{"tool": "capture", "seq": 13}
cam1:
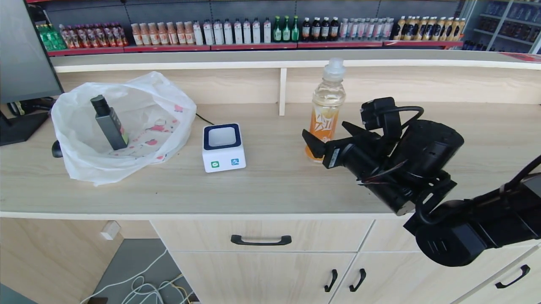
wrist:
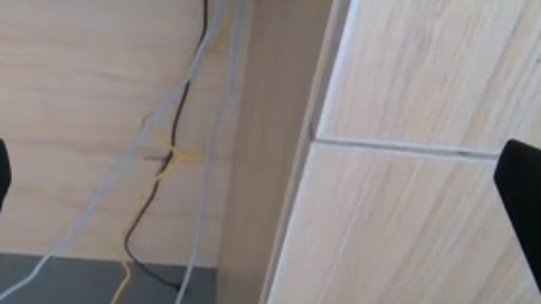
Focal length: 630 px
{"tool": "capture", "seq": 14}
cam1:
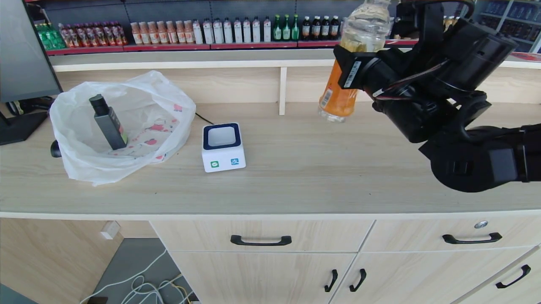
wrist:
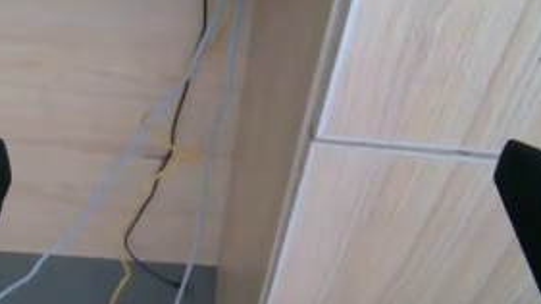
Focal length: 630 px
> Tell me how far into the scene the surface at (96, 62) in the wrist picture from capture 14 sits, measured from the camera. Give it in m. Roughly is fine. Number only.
0.96
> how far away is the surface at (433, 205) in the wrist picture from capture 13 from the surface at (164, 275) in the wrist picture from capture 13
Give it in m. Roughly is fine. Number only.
0.94
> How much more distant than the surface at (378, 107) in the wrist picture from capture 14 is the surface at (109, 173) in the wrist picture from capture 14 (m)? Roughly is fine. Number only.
0.77
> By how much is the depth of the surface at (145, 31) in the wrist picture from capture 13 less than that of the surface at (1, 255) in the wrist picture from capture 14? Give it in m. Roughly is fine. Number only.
0.34
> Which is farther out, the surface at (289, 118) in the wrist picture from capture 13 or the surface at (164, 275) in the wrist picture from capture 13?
surface at (164, 275) in the wrist picture from capture 13
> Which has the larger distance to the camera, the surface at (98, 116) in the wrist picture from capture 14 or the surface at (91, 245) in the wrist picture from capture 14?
surface at (91, 245) in the wrist picture from capture 14
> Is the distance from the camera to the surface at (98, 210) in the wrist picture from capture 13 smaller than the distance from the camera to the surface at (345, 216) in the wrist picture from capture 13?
no
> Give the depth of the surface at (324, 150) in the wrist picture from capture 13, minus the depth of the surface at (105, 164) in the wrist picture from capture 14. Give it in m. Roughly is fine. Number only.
-0.73
